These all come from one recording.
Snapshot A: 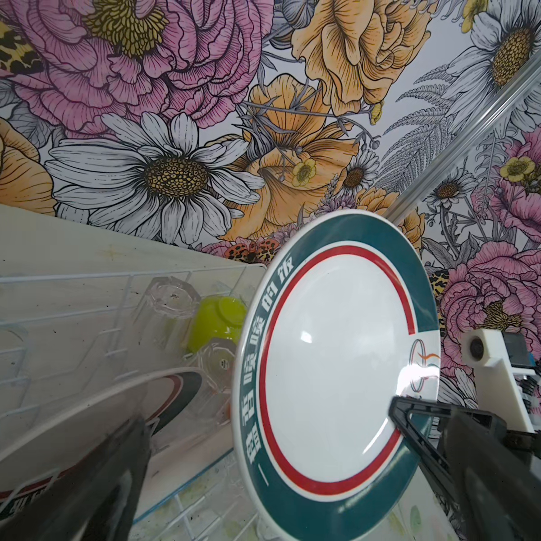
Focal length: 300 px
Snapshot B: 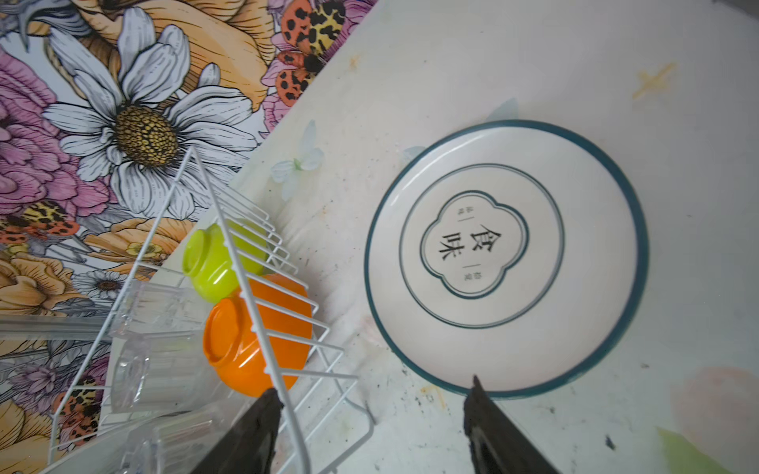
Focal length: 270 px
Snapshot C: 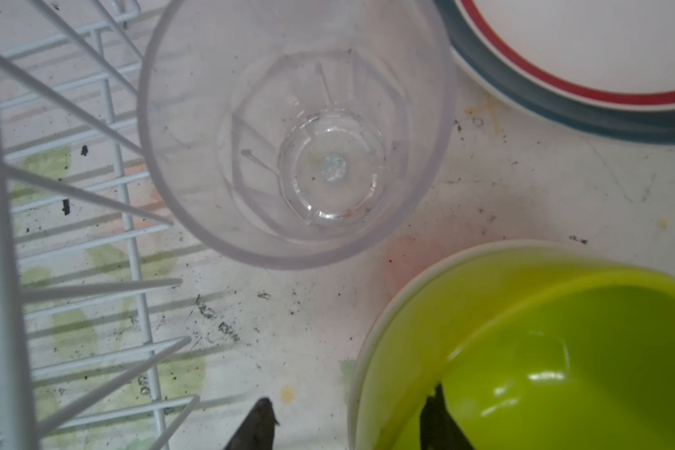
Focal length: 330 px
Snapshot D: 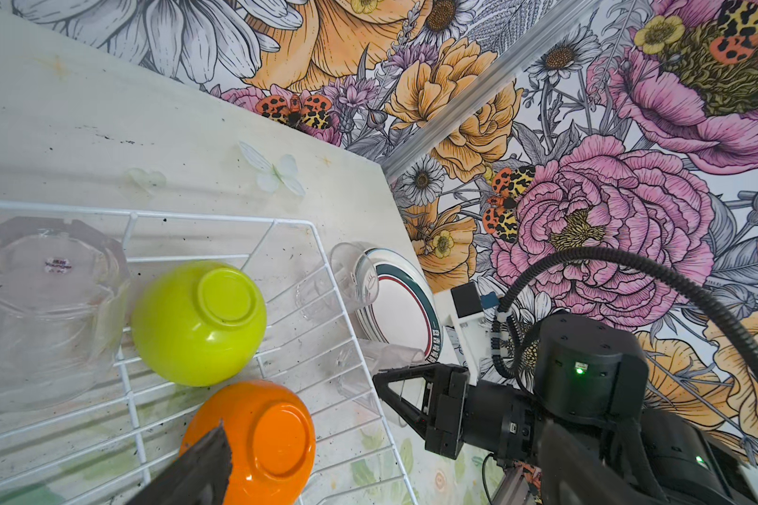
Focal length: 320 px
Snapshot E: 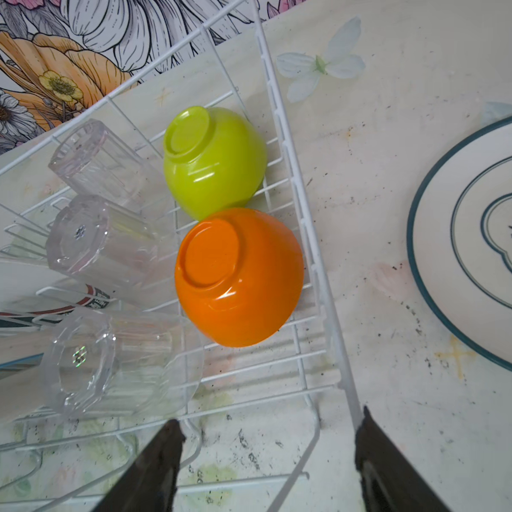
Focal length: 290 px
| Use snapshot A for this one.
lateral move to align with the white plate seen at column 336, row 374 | Right by 2.8 cm |
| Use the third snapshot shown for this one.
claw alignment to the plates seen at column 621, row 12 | Right by 11.1 cm and up by 10.1 cm |
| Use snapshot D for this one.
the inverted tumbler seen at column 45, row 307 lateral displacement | Left by 17.8 cm |
